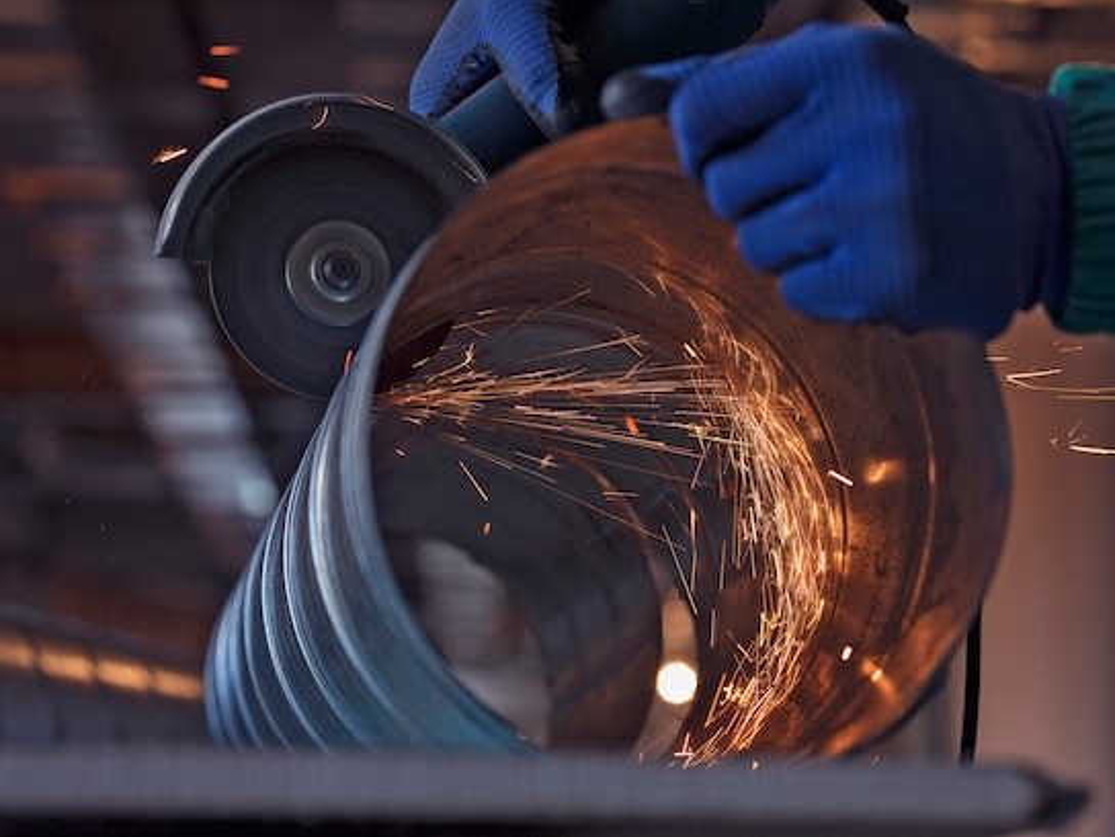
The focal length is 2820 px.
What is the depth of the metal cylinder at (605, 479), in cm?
112.8
